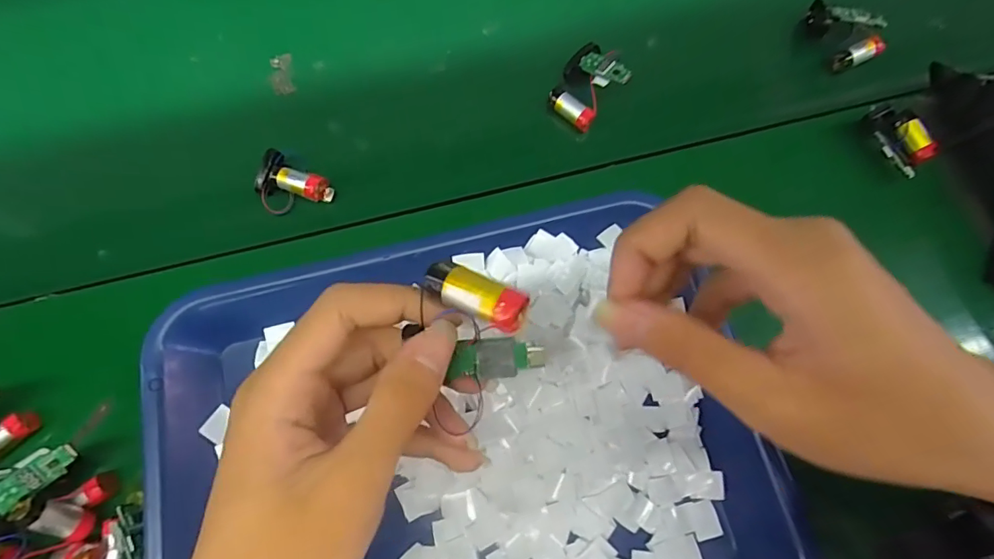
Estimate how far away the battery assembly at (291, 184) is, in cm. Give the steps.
Opposite edges: (262, 158), (333, 200)
Real size ≈ 5.9 cm
Size in the image = √((333 - 262)² + (200 - 158)²) = 82 px
Focal length ≈ 480 px
Distance from the camera = focal length × real size / size in the image = 480 × 5.9 / 82 = 34.5 cm
